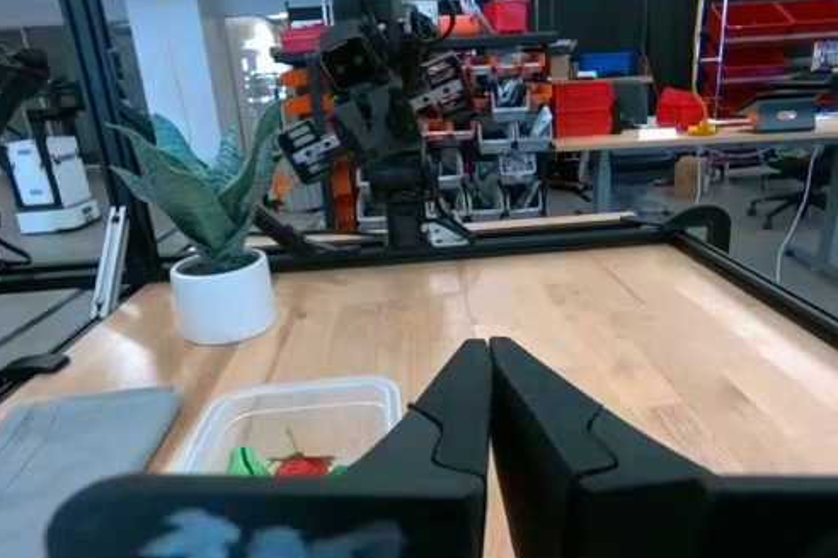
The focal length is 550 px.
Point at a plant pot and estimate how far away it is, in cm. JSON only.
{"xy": [222, 303], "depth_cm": 53.9}
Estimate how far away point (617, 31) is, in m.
3.582
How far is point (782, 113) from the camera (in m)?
2.256
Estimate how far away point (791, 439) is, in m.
0.363
